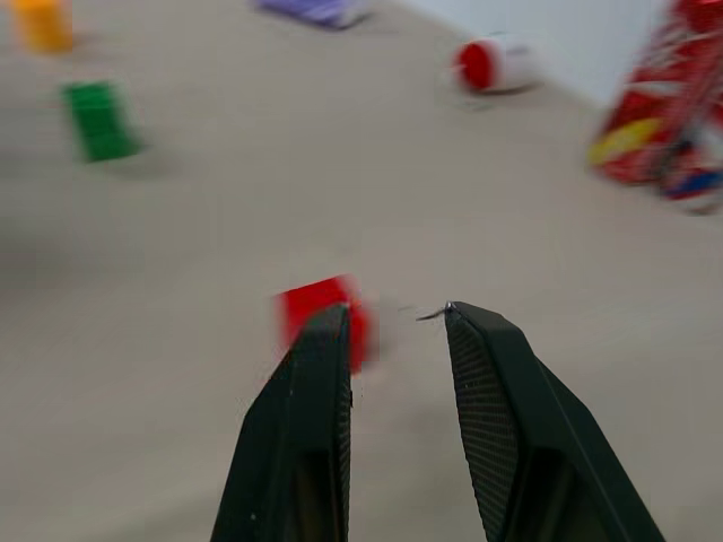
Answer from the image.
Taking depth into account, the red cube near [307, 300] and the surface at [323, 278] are 60 mm apart.
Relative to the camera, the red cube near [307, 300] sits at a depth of 170 mm.
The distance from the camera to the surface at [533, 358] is 72 mm.
